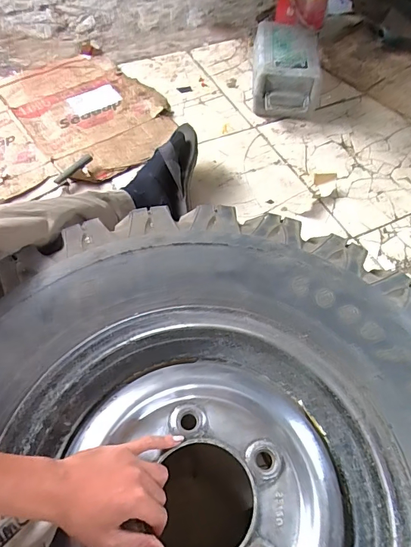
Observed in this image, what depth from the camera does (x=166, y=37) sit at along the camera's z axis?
1107 millimetres

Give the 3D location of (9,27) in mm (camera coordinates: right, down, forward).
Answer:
(-554, -697, 1133)

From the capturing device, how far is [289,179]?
89.2 centimetres

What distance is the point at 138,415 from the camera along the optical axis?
18.72 inches

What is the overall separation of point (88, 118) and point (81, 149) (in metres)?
0.109

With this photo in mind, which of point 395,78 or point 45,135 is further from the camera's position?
point 395,78

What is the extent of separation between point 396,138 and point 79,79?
2.610 feet

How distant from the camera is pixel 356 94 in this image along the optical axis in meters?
1.020

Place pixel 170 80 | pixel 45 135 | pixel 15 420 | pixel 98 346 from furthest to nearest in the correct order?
pixel 170 80 > pixel 45 135 > pixel 98 346 > pixel 15 420

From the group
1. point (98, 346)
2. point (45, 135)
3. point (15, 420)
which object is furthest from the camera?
point (45, 135)

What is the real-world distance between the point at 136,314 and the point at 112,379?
0.093 metres

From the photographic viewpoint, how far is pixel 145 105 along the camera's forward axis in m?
0.981

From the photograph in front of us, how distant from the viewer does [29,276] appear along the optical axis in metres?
0.517

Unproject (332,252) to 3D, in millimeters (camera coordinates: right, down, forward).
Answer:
(174, -28, 551)

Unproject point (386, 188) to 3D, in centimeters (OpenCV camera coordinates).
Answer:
(39.6, -18.7, 87.7)

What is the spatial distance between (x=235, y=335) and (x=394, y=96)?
847mm

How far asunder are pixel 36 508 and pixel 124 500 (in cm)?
7.8

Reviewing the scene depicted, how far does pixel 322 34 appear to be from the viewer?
3.621ft

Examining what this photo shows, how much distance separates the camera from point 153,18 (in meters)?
1.119

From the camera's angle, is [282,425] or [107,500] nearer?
[107,500]

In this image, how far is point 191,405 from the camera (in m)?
0.486

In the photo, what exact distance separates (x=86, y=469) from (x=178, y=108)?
2.795ft

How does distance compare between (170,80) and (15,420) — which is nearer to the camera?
(15,420)
